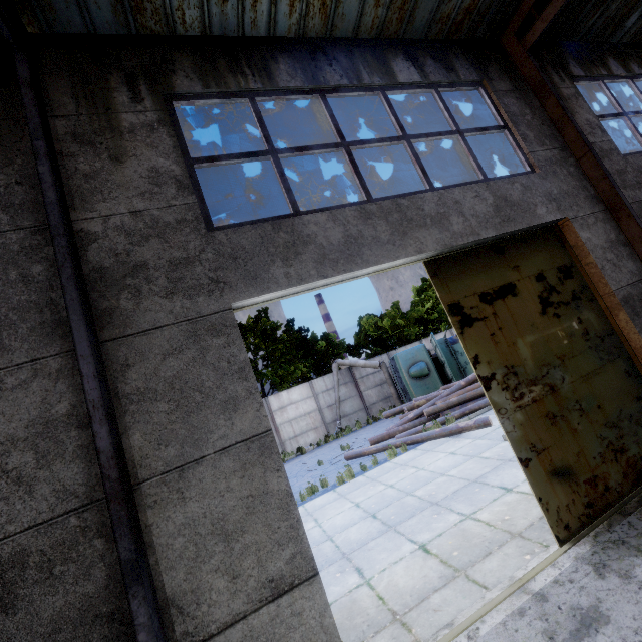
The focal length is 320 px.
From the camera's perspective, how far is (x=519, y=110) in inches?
232

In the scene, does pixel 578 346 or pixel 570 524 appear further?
pixel 578 346

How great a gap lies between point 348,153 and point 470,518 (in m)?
6.10

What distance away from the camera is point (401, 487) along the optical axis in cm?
782

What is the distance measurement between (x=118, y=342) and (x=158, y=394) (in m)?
0.64

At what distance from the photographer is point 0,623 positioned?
2.34m

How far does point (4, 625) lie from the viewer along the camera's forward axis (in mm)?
2338

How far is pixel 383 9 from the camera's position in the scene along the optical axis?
203 inches

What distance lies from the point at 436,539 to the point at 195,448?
4.35 metres

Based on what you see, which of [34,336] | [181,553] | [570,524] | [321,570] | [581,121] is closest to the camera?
[181,553]

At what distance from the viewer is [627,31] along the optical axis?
25.0 ft

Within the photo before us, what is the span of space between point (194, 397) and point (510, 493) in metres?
5.69

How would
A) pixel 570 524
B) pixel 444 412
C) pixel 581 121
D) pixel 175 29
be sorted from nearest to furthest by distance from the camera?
pixel 570 524 → pixel 175 29 → pixel 581 121 → pixel 444 412

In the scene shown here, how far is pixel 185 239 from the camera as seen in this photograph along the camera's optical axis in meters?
3.57

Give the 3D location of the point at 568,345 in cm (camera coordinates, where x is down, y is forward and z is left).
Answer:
(36, 475, -366)

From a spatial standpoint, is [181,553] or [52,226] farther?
[52,226]

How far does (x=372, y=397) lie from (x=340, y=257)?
60.2 feet

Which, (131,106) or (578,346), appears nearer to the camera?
(131,106)

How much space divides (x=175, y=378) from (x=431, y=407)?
11946 millimetres

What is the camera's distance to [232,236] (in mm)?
3725

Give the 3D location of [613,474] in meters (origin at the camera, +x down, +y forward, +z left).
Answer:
(2.04, 4.26, -3.88)

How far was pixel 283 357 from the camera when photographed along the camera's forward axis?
22.2m

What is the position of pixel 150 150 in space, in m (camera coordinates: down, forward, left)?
(-2.01, 3.80, 2.01)
